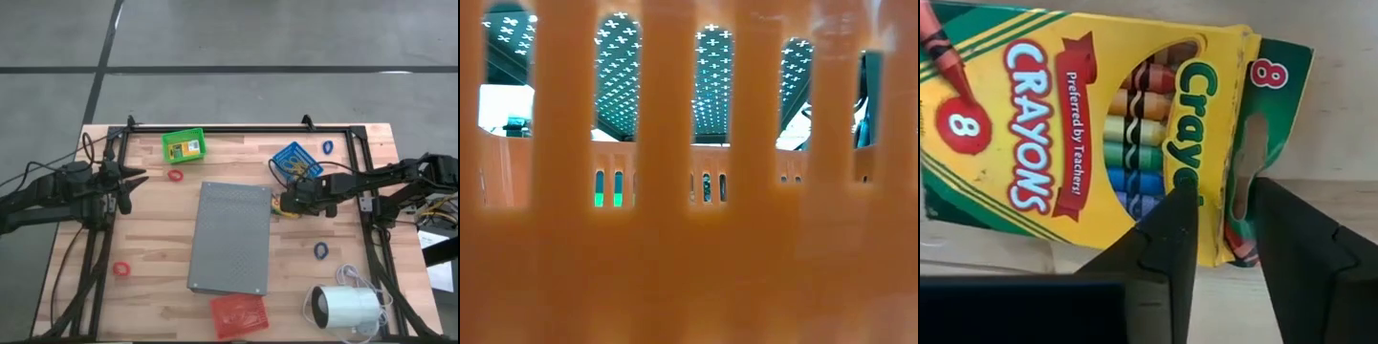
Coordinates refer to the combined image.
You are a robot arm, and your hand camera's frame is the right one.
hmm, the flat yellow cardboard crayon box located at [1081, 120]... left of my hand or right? Left, as far as I can tell.
